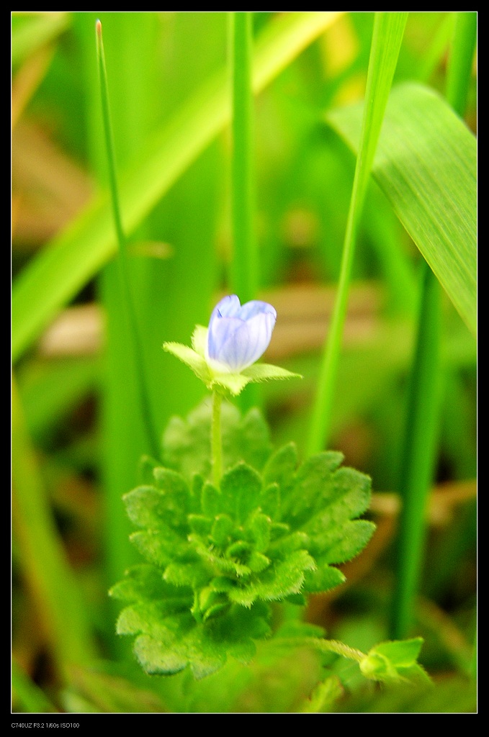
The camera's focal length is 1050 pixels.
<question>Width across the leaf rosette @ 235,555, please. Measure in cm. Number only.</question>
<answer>2.7</answer>
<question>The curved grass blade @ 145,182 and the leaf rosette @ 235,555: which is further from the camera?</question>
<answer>curved grass blade</answer>
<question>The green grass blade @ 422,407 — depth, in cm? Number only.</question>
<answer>12.0</answer>
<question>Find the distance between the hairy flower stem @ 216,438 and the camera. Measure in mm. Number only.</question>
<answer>96</answer>
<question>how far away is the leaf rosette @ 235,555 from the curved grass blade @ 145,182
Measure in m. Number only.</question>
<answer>0.048</answer>
